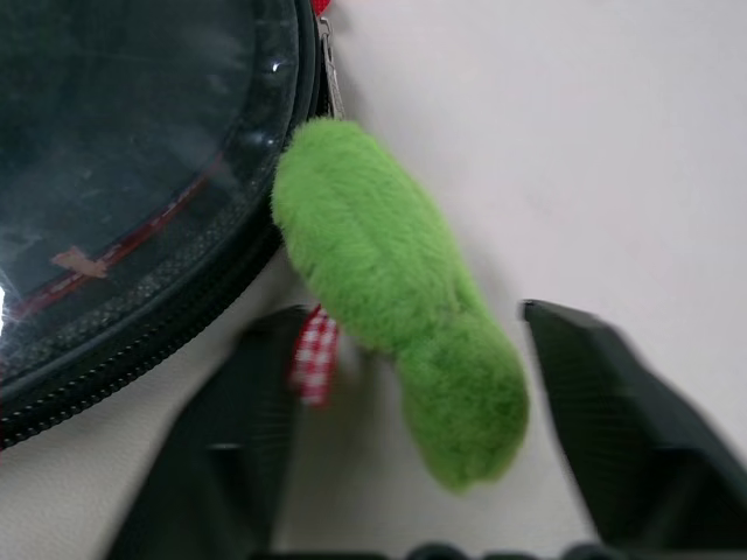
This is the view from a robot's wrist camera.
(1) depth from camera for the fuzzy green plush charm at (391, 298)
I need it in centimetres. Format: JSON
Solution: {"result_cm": 9}
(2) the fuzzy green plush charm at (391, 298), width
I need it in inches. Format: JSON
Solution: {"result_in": 1}
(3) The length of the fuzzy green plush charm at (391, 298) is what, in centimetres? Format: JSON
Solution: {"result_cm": 8}
